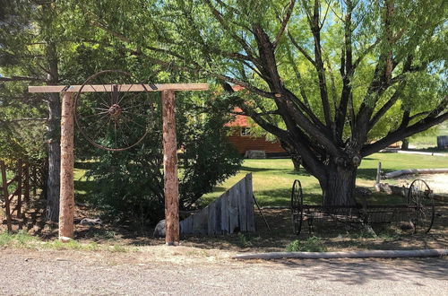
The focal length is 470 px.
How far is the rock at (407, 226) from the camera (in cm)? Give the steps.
Edges: (400, 227), (414, 225)
Physical size ≈ 32.3 cm
Size in the image = √((414 - 400)² + (227 - 225)²) = 14 px
Distance from the camera = focal length × physical size / size in the image = 470 × 32.3 / 14 = 1084.4 cm
